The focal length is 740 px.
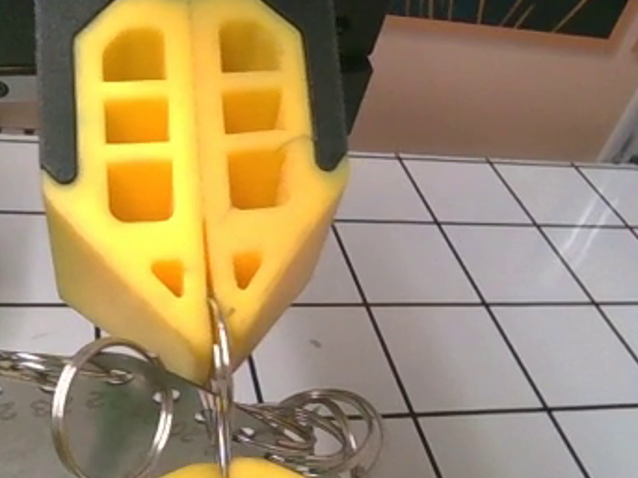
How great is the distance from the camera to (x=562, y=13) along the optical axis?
78.4 cm

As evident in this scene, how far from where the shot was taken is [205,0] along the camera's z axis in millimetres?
124

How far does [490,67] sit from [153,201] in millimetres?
730

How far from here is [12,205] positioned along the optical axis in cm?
54.8

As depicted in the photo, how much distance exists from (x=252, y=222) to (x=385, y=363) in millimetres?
420

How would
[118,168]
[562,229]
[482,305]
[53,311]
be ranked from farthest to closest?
[562,229]
[482,305]
[53,311]
[118,168]

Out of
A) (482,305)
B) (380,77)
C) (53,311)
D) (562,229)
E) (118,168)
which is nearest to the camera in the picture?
(118,168)

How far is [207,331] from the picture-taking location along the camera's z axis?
11.1cm

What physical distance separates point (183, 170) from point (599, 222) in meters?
0.683

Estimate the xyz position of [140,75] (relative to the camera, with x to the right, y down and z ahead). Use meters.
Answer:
(-0.032, -0.029, 0.128)

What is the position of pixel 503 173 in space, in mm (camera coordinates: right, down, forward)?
(181, -65, 768)

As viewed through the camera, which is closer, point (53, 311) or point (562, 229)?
point (53, 311)

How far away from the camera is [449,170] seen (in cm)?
74.9

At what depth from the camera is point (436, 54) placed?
77.2 centimetres

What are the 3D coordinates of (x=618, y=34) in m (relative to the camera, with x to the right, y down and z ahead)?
(0.310, -0.215, 0.819)

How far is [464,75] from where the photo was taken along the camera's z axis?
797 millimetres

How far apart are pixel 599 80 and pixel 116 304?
2.721 ft

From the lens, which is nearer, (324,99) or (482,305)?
(324,99)

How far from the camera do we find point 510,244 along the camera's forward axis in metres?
0.673

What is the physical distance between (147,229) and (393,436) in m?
0.391

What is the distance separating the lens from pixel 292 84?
0.124 meters

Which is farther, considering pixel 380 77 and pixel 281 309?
pixel 380 77

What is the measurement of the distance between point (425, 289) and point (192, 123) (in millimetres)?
491
